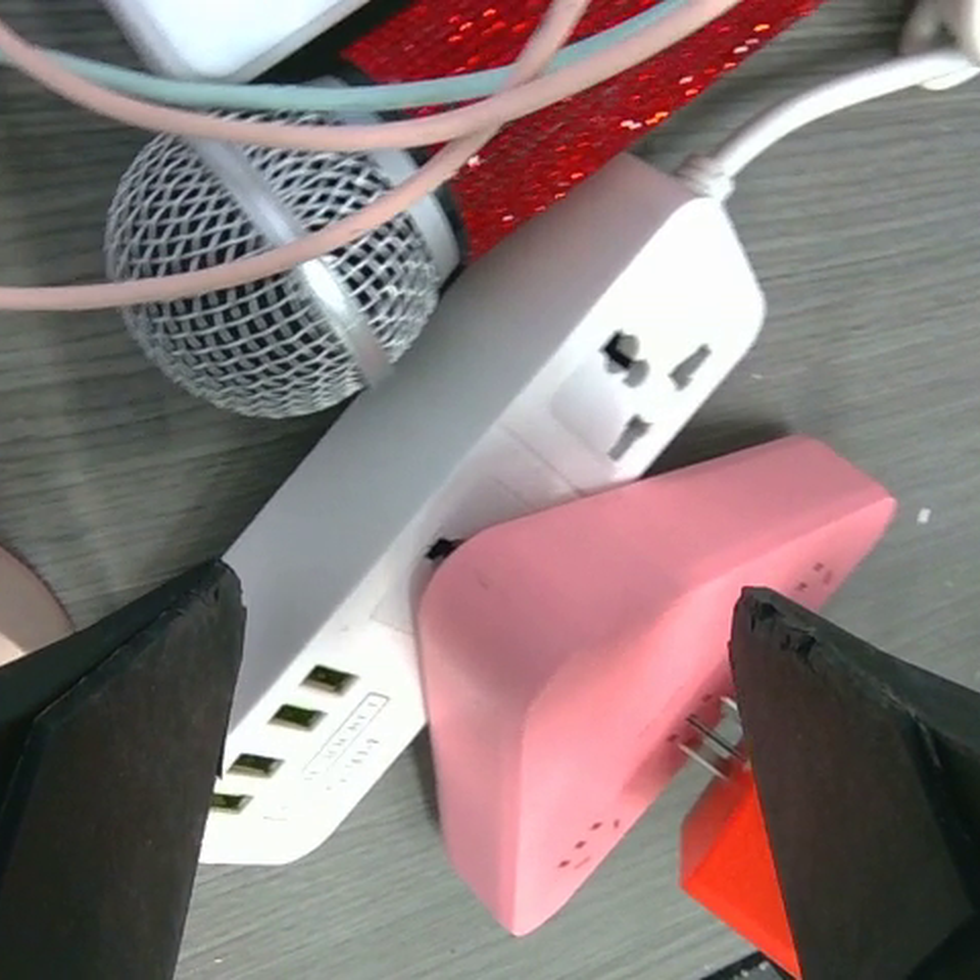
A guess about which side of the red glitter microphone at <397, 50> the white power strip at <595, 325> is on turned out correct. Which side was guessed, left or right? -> right
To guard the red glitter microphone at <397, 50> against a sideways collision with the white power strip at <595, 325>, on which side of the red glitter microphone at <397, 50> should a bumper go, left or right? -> right
